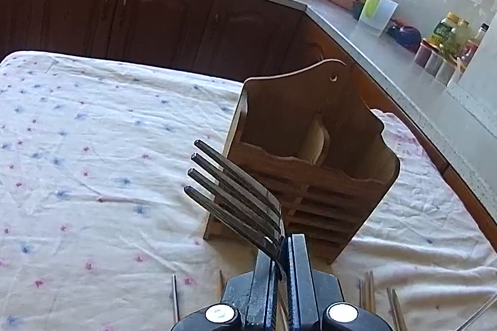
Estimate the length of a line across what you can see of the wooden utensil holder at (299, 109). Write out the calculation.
Actual size ≈ 16.1 cm
Opposite edges: (259, 77), (369, 215)
Size in pixels = sqrt((369 - 259)^2 + (215 - 77)^2) = 176 px
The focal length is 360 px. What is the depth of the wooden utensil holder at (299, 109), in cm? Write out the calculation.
Depth = focal length * actual size / size in pixels = 360 * 16.1 / 176 = 32.9 cm
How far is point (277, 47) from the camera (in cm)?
139.4
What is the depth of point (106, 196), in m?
0.322
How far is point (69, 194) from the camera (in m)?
0.302
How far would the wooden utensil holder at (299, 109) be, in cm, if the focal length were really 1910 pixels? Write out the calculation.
Depth = focal length * actual size / size in pixels = 1910 * 16.1 / 176 = 174.7 cm
